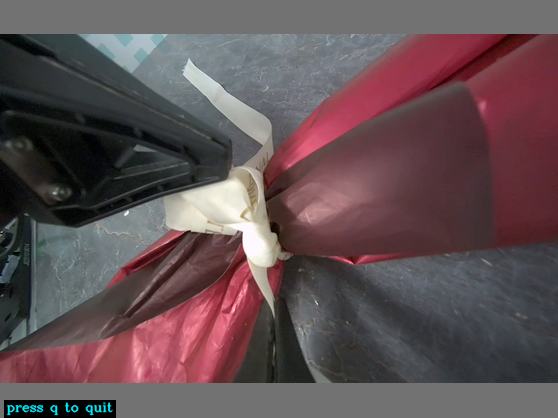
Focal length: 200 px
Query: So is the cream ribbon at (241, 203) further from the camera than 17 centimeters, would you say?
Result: No.
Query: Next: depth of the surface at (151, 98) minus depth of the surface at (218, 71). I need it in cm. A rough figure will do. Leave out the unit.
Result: -23
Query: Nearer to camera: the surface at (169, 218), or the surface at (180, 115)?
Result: surface at (180, 115)
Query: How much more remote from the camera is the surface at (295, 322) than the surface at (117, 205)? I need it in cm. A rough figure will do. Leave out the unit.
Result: 6
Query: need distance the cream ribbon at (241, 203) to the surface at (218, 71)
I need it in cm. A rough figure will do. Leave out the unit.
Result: 29
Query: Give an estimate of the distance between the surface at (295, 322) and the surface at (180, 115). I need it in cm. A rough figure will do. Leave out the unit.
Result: 14
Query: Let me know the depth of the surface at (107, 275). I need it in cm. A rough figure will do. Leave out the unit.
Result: 23
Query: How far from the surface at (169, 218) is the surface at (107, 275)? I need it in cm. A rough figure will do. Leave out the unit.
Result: 21
